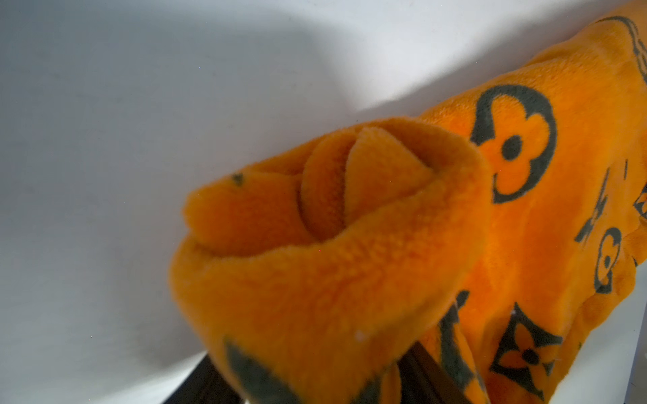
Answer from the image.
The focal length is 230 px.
Q1. Quick one: depth of point [500, 344]?
A1. 15.4 centimetres

Q2. Which would the camera see as farther away: point [585, 316] or point [193, 353]?
A2. Point [585, 316]

Q3. Find the distance between point [97, 36] and the camera.
A3. 6.7 centimetres

